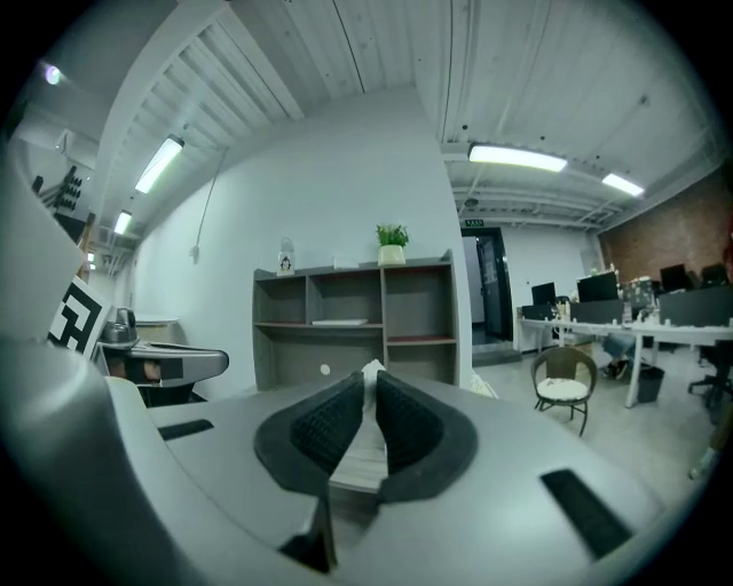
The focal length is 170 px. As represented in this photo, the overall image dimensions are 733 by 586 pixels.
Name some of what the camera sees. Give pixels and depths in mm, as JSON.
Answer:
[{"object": "potted plant", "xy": [392, 238], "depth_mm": 626}]

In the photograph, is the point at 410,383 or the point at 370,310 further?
the point at 370,310

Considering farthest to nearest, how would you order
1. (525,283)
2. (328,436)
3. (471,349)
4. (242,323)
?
1. (525,283)
2. (242,323)
3. (471,349)
4. (328,436)

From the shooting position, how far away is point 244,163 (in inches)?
44.32

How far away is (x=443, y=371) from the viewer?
64.9cm

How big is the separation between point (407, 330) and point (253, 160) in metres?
1.75

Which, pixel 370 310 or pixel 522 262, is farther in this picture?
pixel 522 262

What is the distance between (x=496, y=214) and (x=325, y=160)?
3586 millimetres

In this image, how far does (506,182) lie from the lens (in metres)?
1.98

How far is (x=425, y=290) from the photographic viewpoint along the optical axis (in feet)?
2.31

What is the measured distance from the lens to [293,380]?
786 mm

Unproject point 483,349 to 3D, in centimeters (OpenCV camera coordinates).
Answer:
(229.0, 117.5, 297.0)

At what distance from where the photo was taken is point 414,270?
0.66 metres

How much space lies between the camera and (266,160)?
104.5 cm

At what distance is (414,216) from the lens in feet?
2.46

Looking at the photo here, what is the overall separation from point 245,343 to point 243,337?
44 mm

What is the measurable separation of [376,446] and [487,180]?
3.20 m

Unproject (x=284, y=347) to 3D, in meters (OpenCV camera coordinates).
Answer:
(-0.435, 0.293, 0.815)
